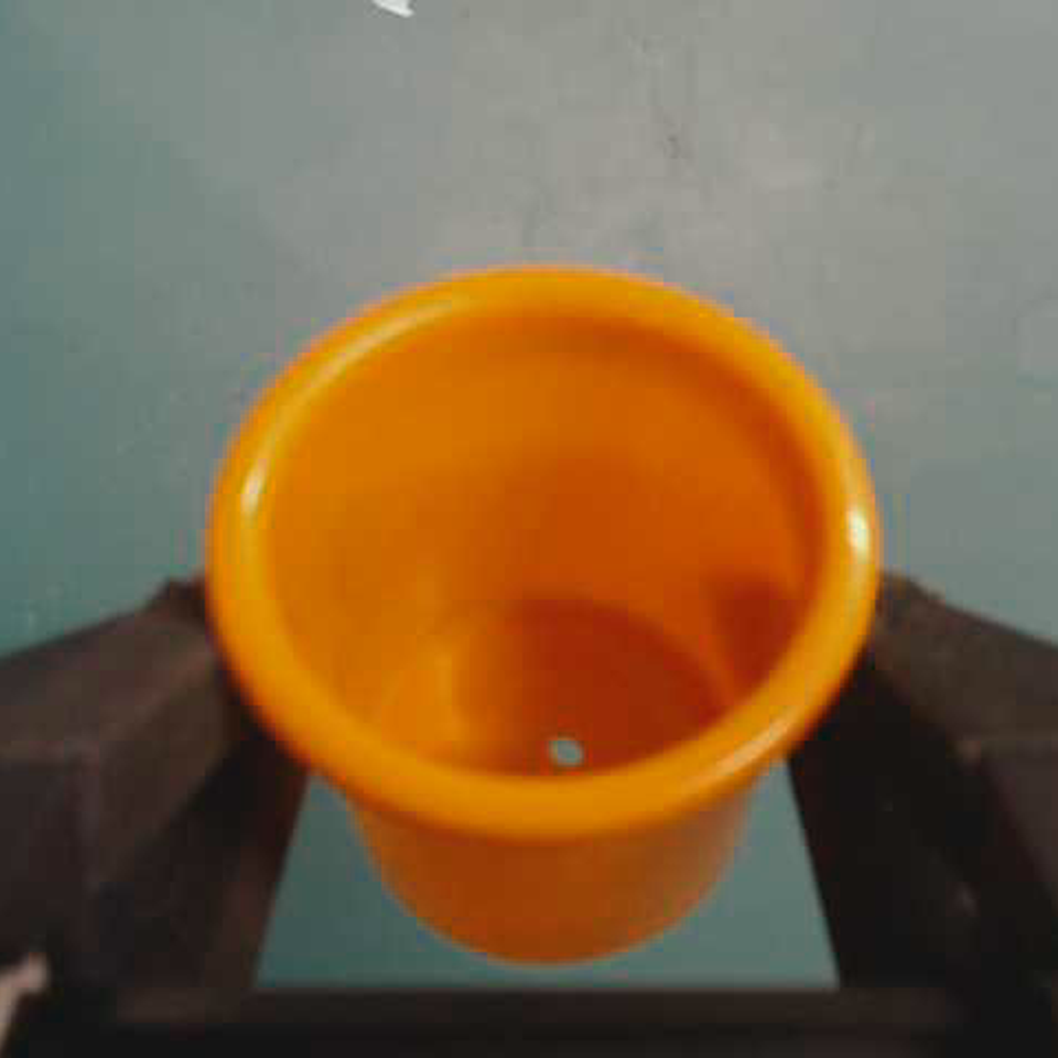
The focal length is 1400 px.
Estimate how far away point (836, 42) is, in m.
0.31
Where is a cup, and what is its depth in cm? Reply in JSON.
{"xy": [541, 571], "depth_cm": 15.5}
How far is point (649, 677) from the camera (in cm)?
15.7
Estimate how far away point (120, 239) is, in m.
0.29
